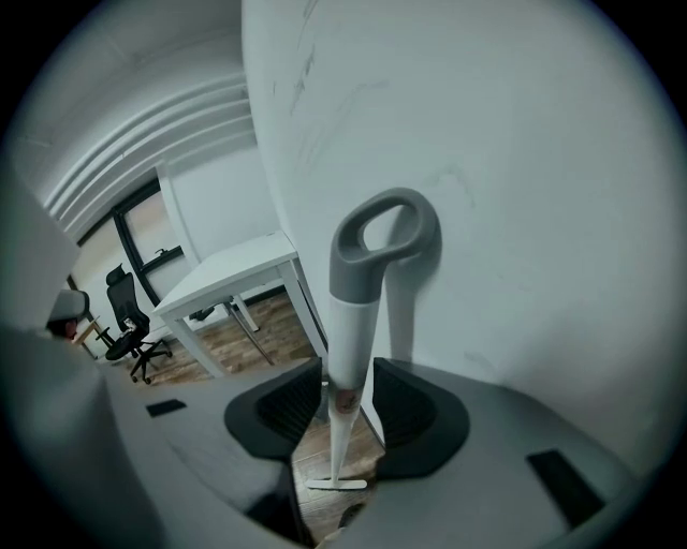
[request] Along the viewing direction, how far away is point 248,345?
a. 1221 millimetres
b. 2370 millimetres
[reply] a
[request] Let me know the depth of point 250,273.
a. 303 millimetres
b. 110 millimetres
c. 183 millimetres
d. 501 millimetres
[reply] d
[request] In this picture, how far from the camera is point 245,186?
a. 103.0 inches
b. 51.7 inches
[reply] b
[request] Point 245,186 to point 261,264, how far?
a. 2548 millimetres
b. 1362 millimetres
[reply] b
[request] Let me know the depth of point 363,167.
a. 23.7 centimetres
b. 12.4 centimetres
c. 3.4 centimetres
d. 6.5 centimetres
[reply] d
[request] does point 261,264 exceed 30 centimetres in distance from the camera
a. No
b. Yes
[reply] b
